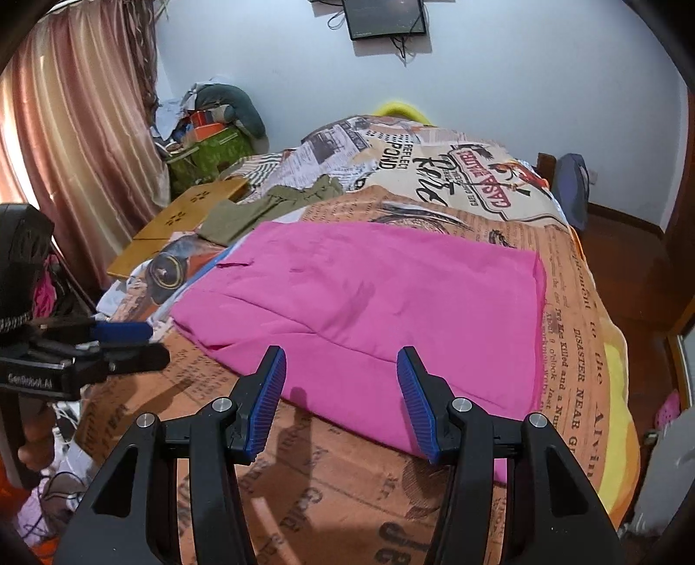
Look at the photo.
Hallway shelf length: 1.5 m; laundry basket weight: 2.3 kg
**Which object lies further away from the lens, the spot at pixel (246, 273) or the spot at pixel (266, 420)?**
spot at pixel (246, 273)

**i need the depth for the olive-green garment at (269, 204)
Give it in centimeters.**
55.0

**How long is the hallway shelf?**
The hallway shelf is 1.5 m long.

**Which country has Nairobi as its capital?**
Kenya

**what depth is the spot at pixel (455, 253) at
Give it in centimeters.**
27.5

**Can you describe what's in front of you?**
I'm facing a bed with a newspaper-print cover, and a pink piece of cloth is laid out flat on it. An olive-green cloth and a yellow-brown box lie farther back on the left, near a pile of belongings. Behind the bed is a pale wall, and there's a dark reddish-brown floor on the right.

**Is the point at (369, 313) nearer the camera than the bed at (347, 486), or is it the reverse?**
bed

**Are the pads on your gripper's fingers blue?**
Yes, the pads on my gripper's fingers are blue.

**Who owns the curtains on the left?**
I can't tell from the photo who owns them.

